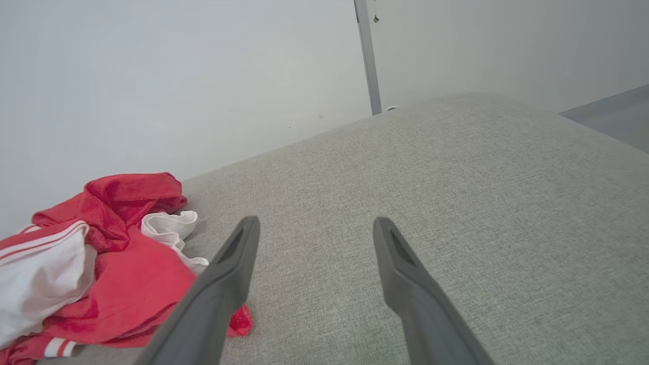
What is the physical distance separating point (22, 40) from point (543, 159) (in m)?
0.656

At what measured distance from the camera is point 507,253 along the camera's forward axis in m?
0.178

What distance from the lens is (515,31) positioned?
0.614 meters

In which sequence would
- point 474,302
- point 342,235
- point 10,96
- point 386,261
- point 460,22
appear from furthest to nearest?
point 460,22, point 10,96, point 342,235, point 474,302, point 386,261

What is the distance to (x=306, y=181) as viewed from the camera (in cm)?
28.9

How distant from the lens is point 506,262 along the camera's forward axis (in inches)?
6.82

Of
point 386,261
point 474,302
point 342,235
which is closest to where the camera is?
point 386,261

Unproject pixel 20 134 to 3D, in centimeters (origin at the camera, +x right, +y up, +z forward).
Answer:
(-51.0, 8.0, 45.0)

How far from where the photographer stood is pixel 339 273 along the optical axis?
0.195m

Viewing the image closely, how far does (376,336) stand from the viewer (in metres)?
0.159

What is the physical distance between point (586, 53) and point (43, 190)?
119.1 cm

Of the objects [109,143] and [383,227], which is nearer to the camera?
[383,227]

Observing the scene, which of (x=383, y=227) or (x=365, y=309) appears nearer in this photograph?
(x=383, y=227)

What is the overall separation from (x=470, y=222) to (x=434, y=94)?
0.517 m

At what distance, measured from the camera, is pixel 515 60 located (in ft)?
2.126

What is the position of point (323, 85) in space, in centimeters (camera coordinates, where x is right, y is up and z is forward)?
(-0.2, 17.5, 52.4)

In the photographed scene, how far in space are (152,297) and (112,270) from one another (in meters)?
0.038

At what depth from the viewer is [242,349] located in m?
0.170

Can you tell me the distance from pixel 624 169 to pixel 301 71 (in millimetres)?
430

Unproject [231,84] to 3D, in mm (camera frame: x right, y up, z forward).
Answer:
(-159, 166, 488)

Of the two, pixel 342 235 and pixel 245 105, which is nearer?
pixel 342 235

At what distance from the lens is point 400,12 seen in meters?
0.544

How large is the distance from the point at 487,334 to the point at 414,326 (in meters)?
0.099
